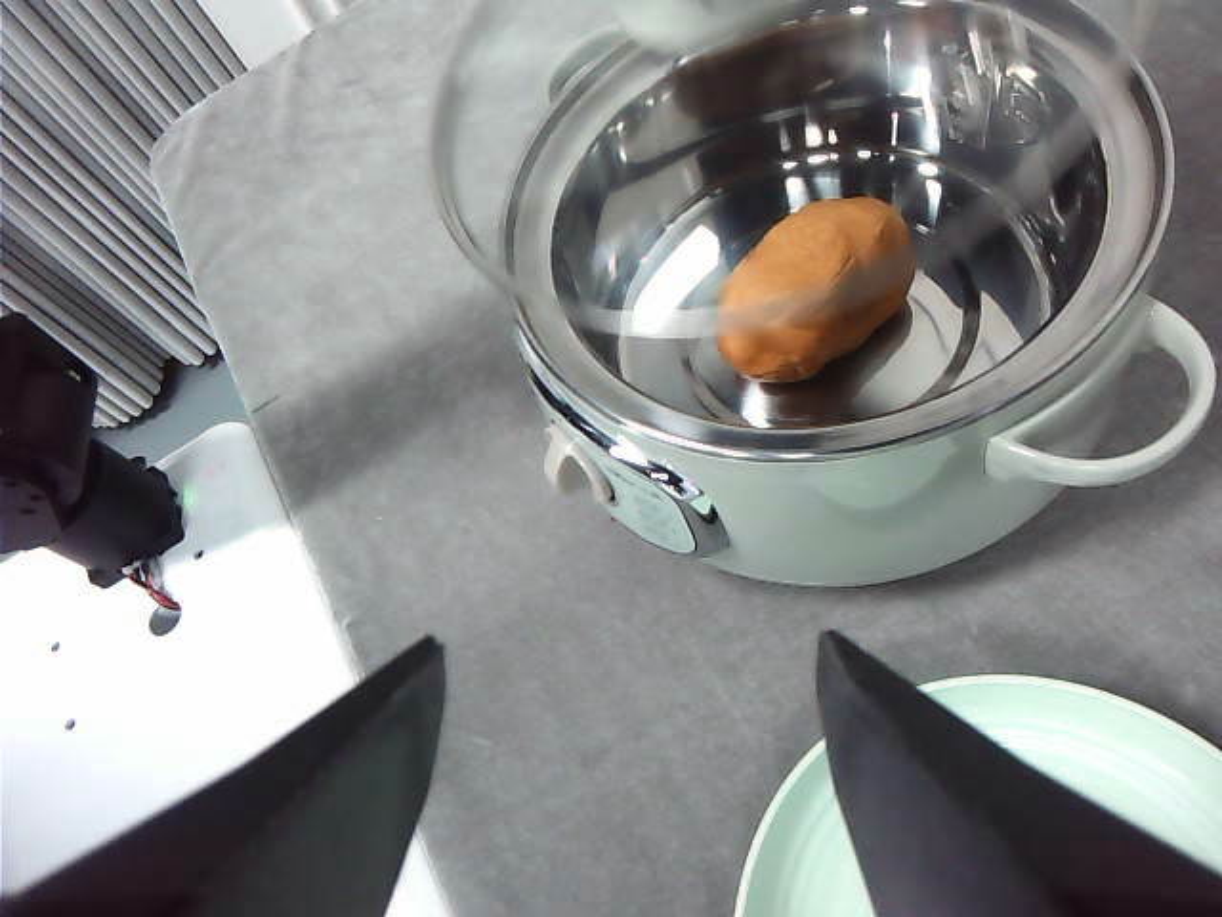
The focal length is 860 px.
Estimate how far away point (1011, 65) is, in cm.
34.3
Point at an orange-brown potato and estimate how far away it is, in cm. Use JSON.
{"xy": [829, 272], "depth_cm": 34.0}
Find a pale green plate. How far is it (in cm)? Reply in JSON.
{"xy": [1131, 759], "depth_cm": 31.4}
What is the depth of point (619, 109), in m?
0.388
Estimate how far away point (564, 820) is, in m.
0.368
